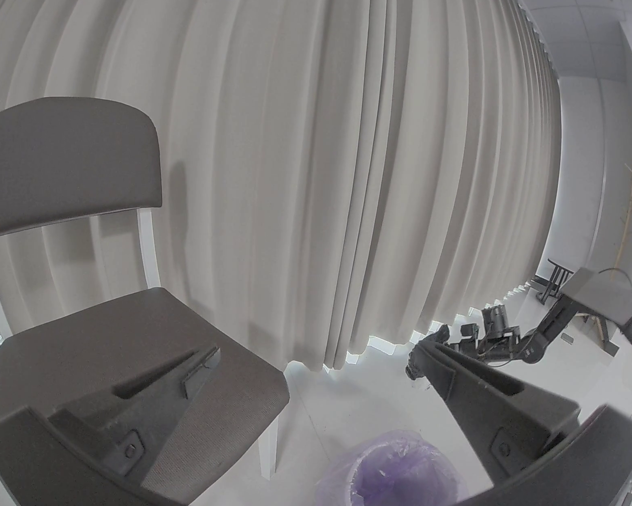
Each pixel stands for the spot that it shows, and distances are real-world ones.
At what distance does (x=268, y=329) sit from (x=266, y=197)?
1.291 feet

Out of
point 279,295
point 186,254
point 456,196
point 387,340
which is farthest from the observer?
point 387,340

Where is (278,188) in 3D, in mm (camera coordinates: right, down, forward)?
(-88, -152, 480)

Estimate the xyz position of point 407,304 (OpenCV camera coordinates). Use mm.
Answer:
(389, 221, 844)

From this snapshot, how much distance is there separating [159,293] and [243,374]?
0.271 metres

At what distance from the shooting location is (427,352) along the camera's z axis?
0.257ft

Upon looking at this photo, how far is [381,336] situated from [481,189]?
2.828ft

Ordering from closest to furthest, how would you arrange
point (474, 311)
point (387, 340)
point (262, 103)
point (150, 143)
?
point (150, 143), point (262, 103), point (387, 340), point (474, 311)

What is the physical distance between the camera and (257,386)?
22.2 cm

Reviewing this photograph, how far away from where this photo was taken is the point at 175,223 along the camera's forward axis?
0.477 m

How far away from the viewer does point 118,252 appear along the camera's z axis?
0.372m

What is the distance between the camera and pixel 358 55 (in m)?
0.400

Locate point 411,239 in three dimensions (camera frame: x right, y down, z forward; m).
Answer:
(0.369, -0.050, 0.770)

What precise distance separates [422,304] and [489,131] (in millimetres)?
898

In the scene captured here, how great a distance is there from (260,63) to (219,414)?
655mm

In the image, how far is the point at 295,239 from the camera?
1.832 feet

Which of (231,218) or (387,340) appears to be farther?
(387,340)

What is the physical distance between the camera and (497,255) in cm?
111.9

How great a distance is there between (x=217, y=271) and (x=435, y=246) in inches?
30.04

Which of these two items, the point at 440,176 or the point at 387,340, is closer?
the point at 440,176

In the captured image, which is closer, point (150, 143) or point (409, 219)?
point (150, 143)

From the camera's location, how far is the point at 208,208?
0.421 meters

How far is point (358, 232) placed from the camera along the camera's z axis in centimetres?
57.9
